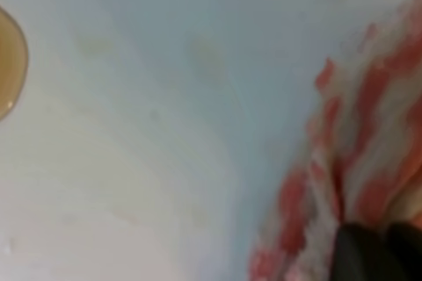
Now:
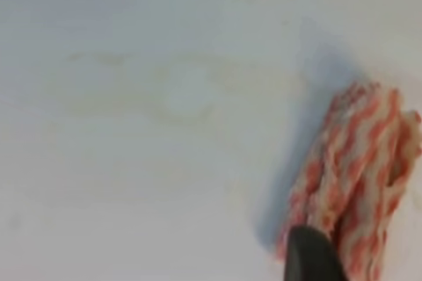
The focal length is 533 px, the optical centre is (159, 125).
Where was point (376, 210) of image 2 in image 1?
out of view
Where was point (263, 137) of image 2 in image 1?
out of view
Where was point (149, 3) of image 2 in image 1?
out of view
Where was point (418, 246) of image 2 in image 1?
out of view
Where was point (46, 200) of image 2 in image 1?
[23, 180]
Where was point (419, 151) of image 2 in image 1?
out of view
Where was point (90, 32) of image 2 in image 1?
out of view
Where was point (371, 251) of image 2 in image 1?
out of view
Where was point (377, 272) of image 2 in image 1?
out of view
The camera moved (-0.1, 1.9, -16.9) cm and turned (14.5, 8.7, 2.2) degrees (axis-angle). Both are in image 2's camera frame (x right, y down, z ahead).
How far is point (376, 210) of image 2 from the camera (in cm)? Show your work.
Same point in image 1: out of view, so can't triangulate
Depth ≈ 29.3 cm
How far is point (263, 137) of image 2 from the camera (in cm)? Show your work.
Same point in image 1: out of view, so can't triangulate
Depth ≈ 32.9 cm
